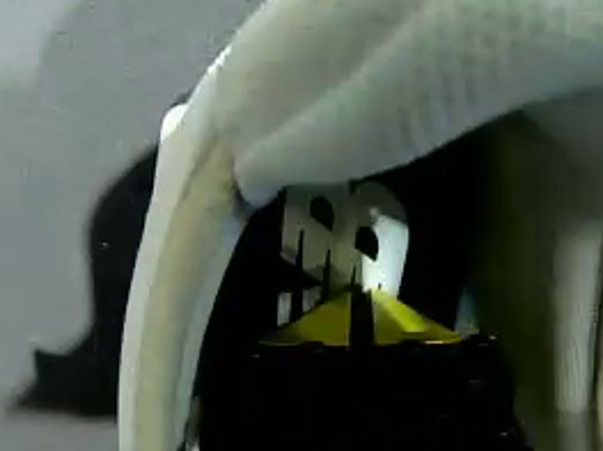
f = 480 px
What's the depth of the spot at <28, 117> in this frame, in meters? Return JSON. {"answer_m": 0.128}
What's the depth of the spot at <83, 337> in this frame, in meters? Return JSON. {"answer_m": 0.135}
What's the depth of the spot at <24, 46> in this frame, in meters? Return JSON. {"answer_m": 0.126}
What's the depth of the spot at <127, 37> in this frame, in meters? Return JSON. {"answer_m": 0.131}
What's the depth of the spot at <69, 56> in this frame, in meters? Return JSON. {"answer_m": 0.128}
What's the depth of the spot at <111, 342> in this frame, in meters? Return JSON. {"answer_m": 0.137}
